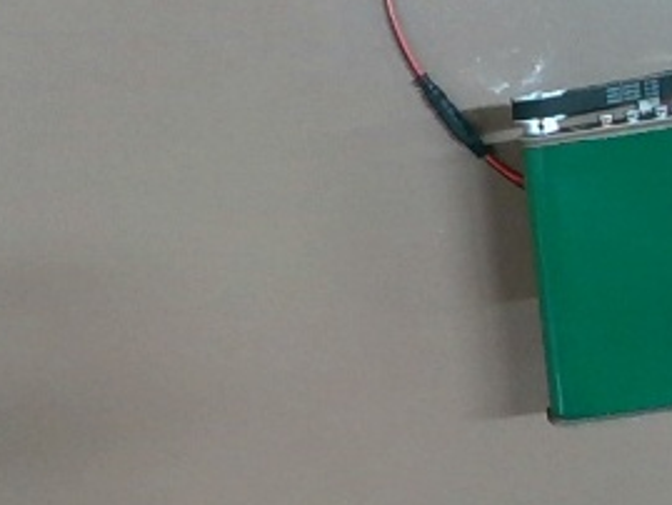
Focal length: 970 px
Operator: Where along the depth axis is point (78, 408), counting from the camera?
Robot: Depth: 0.588 metres.
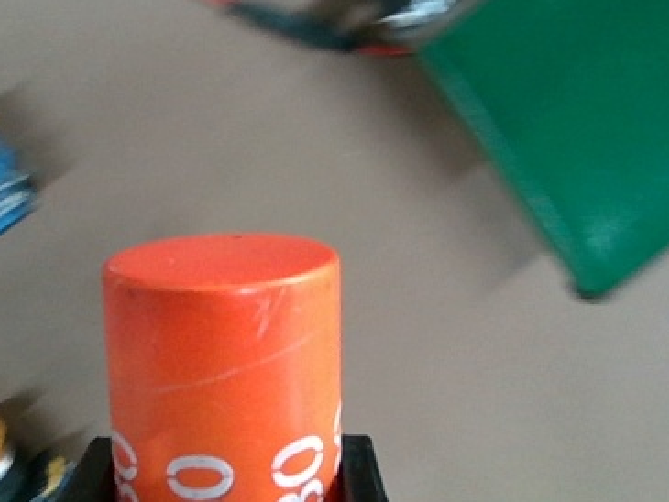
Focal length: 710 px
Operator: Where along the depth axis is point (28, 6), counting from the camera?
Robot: Depth: 0.264 metres.
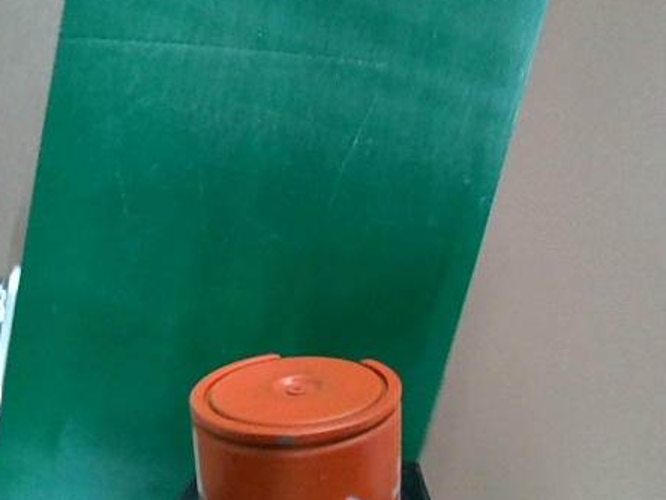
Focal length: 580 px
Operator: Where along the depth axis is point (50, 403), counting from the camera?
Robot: Depth: 0.191 metres.
